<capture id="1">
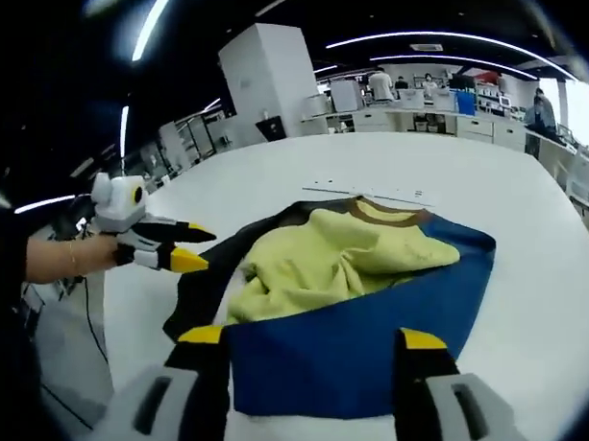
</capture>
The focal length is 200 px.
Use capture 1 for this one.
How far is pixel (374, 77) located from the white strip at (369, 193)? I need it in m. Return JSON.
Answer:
{"answer_m": 4.088}
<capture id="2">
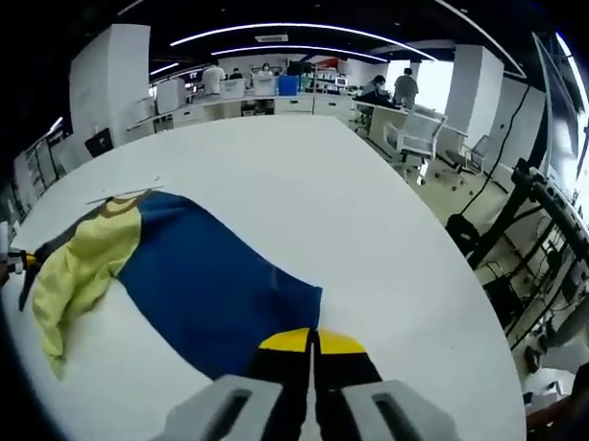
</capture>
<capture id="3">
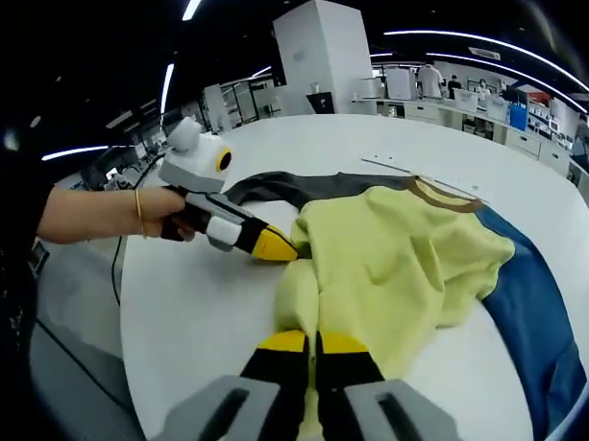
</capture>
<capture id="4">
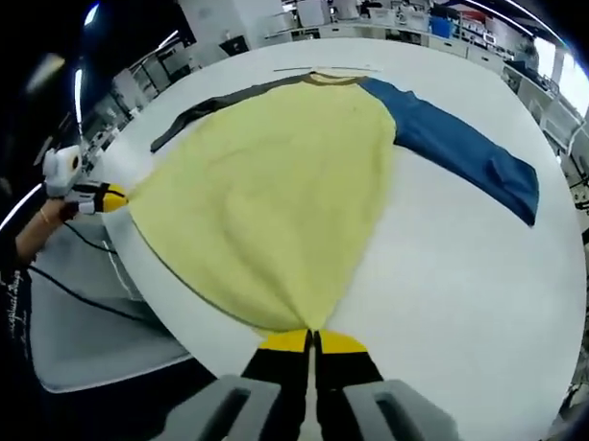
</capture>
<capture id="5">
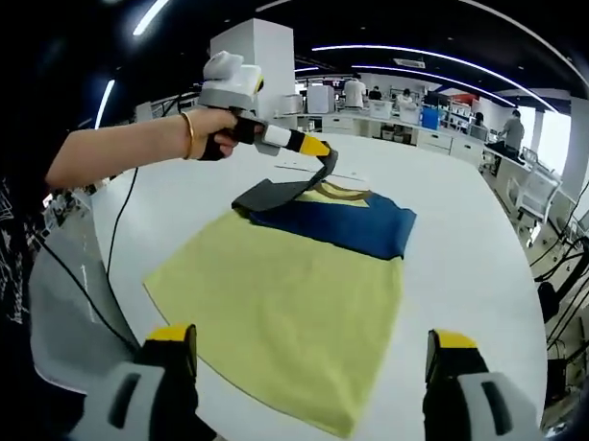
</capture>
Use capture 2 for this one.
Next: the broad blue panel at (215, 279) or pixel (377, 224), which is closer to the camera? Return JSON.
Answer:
{"answer": "broad blue panel at (215, 279)"}
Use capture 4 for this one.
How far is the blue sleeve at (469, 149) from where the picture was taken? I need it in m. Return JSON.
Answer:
{"answer_m": 0.168}
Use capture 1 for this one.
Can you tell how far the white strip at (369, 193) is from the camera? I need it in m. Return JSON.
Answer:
{"answer_m": 0.371}
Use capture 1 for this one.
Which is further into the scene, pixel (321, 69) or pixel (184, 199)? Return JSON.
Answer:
{"answer": "pixel (321, 69)"}
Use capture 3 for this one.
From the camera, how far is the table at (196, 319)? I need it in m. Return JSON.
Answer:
{"answer_m": 0.188}
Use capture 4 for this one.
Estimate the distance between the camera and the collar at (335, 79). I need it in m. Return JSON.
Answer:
{"answer_m": 0.320}
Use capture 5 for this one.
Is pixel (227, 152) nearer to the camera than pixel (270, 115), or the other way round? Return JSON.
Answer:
{"answer": "pixel (227, 152)"}
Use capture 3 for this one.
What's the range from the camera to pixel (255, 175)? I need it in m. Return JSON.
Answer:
{"answer_m": 0.425}
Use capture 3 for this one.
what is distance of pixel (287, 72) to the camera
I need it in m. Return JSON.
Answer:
{"answer_m": 2.563}
